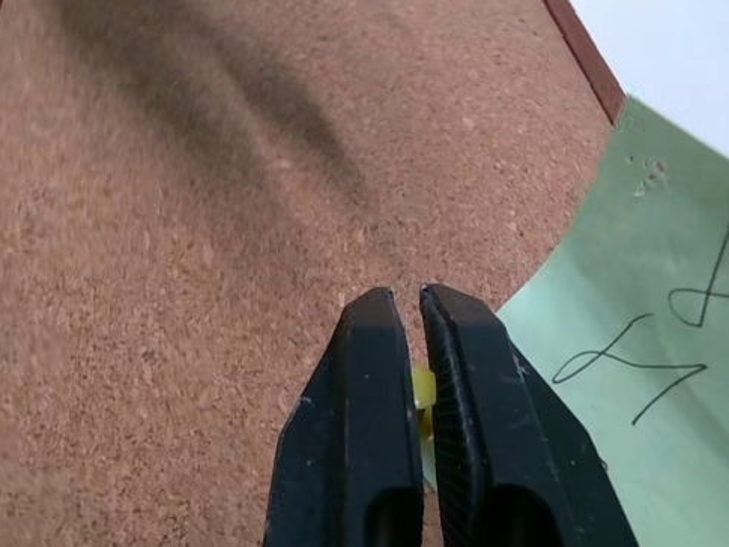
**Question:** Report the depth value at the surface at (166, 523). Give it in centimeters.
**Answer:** about 12.8 cm

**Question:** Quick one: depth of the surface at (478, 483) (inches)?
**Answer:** about 2.4 in

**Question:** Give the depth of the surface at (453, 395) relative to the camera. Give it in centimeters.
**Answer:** about 7.1 cm

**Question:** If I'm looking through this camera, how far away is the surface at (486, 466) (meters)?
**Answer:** about 0.061 m

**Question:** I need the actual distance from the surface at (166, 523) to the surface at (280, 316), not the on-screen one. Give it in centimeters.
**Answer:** about 5.9 cm

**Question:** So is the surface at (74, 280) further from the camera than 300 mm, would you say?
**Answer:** no

